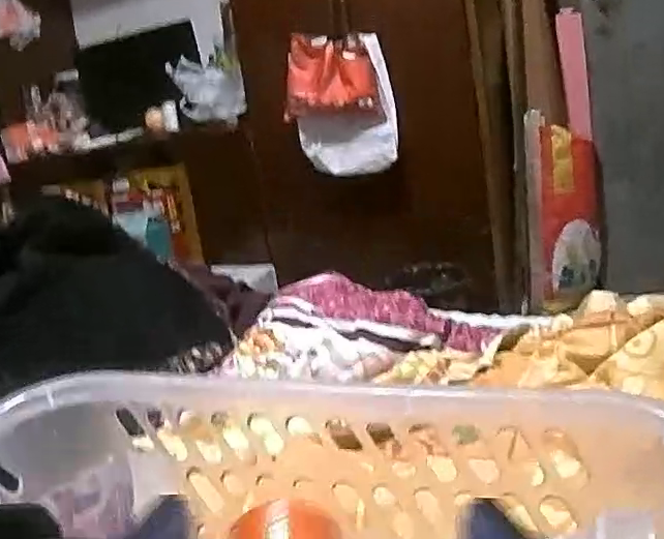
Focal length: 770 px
(1) Quick one: the point at column 645, row 320 nearer the lens than the point at column 136, row 345? True or false?
Solution: true
(2) Does the camera see the point at column 125, row 145 from a shorter distance than the point at column 485, row 308? True or false?
Solution: false
(3) distance from camera to the point at column 261, row 96?
Solution: 2.50 meters
(4) Work out which of the point at column 492, row 296 and the point at column 272, row 427 is closer to the camera.
Solution: the point at column 272, row 427
(5) how far the point at column 492, row 296 from the point at column 261, row 96
Solution: 0.99 meters
(6) What's the as-the-crow-flies distance from the point at column 485, row 308 to the point at column 645, row 320?
Solution: 1.35 meters
